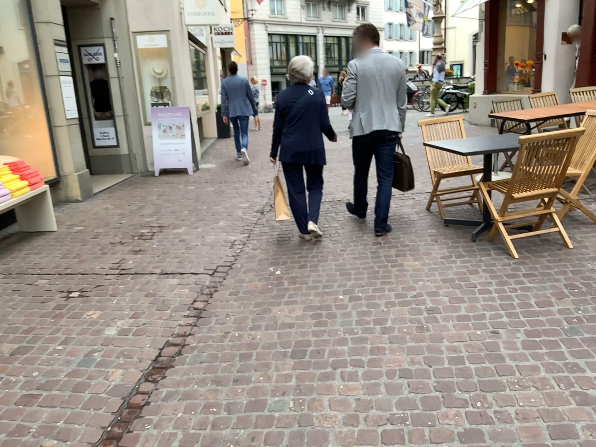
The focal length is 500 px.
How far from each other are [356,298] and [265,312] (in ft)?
2.01

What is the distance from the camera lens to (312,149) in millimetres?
4254

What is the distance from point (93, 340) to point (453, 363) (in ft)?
6.93

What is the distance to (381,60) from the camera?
4.20 m

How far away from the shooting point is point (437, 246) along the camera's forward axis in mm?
4098

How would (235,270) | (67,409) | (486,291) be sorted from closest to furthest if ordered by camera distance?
(67,409)
(486,291)
(235,270)

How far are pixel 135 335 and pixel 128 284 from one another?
86 centimetres

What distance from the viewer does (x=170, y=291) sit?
3715 mm

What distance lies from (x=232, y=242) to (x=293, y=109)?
1.39 metres

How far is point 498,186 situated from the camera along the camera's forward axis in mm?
3680

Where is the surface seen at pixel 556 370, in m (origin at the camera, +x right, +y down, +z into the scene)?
(1.23, 0.68, 2.32)

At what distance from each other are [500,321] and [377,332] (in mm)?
694

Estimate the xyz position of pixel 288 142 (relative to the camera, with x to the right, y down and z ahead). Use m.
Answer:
(-0.04, -0.70, 4.25)

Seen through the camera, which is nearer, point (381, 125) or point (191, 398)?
point (191, 398)

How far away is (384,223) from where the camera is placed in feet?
14.7

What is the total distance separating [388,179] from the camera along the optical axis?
4.49 m

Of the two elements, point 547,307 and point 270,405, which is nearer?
point 270,405

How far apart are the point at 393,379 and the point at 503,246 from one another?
204cm

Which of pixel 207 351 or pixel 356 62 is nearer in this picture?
pixel 207 351

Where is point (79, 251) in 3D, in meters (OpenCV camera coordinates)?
(-2.02, 0.26, 4.70)

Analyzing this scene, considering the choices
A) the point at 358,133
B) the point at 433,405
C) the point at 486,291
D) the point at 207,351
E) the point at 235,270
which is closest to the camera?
the point at 433,405

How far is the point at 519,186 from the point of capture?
3576 millimetres

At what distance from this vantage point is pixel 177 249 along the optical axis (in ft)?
15.2
